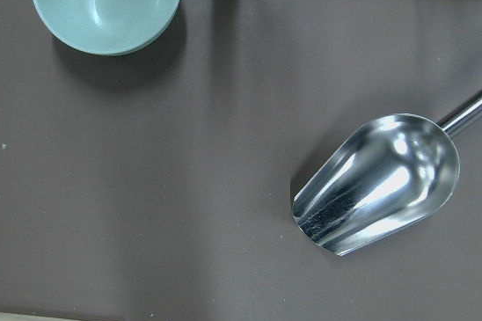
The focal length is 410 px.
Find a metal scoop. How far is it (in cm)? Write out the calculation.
Location: (376, 183)
Edge pixels: (372, 121), (418, 220)
Apparent size = √((418 − 372)² + (220 − 121)²) = 109 px
Physical size ≈ 9.5 cm
Depth = focal length × physical size ÷ apparent size = 410 × 9.5 ÷ 109 = 35.7 cm
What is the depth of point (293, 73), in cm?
38.9
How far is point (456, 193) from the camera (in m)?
0.380
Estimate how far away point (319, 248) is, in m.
0.391
